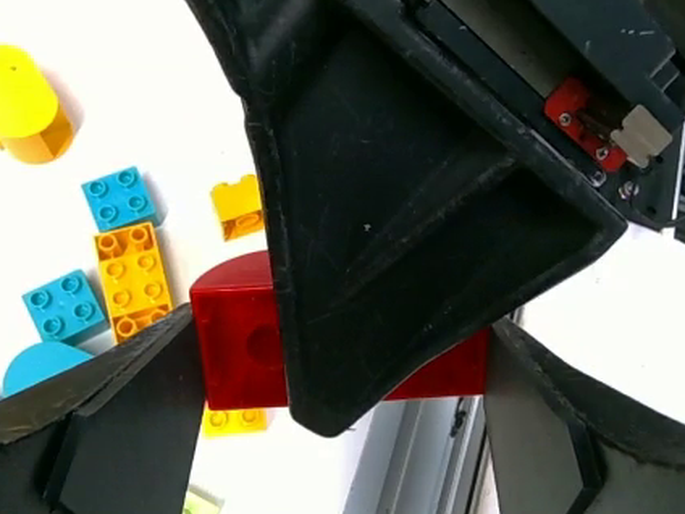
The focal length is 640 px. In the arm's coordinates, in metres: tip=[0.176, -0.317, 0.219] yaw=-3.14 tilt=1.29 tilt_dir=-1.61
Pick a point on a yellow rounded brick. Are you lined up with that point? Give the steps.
Yellow rounded brick: at (16, 107)
Going straight down, the gripper lands at: (344, 329)
Gap right in the image ≈ -0.162 m
Gap up in the image ≈ 0.163 m
Image right, in the arm's axes = (cos(yaw), sin(yaw)) = (cos(-3.14), sin(-3.14)) = (-1.000, -0.002)
Image up, in the arm's axes = (-sin(yaw), cos(yaw)) = (0.002, -1.000)
Move = gap right × image right + gap up × image up = -0.162 × (-1.000, -0.002) + 0.163 × (0.002, -1.000) = (0.162, -0.163) m
Target = tip + move = (0.176, -0.317) + (0.162, -0.163) = (0.338, -0.480) m
Length of the move = √(0.162² + (-0.163)²) = 0.230 m
Lined up (within 0.02 m)? 0.230 ≥ 0.02, so no
